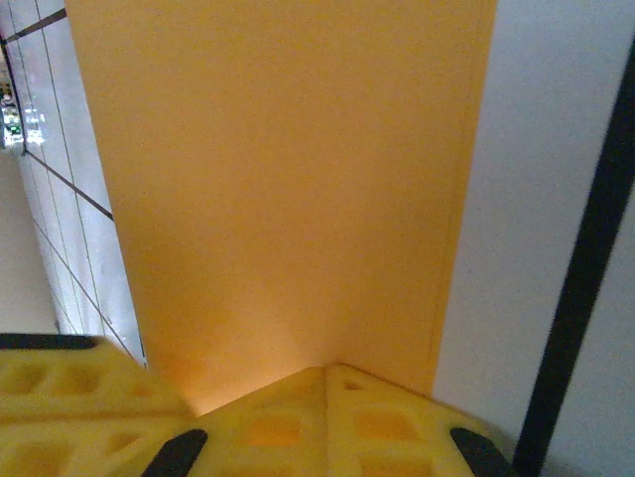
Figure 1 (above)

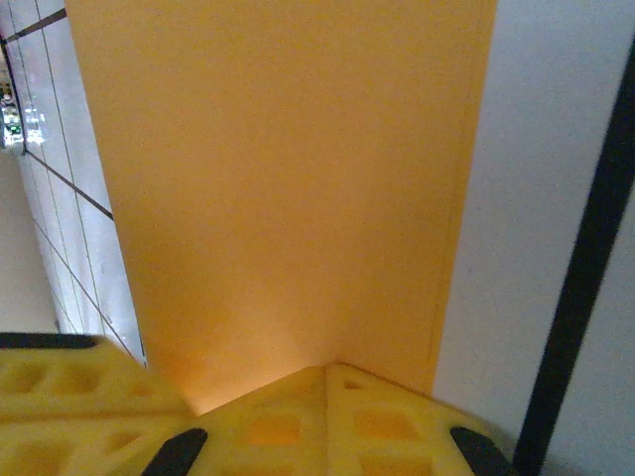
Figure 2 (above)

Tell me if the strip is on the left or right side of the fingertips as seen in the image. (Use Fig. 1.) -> Right
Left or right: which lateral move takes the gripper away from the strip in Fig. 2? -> Left
